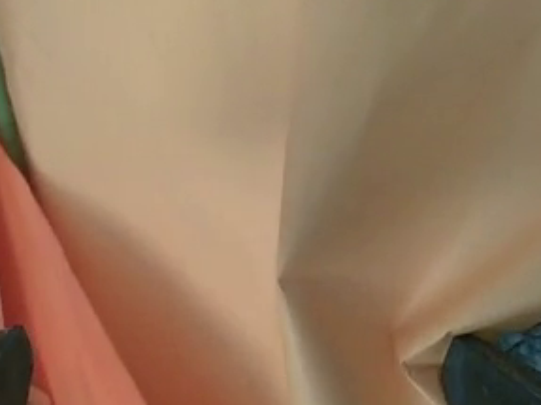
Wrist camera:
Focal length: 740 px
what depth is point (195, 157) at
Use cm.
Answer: 19.5 cm.
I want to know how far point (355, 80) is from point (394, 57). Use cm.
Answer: 0.9 cm.
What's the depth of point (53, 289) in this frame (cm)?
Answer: 25.1 cm.
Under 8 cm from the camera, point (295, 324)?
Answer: No.
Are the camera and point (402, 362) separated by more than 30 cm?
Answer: No.
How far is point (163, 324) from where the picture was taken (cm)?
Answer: 21.6 cm.
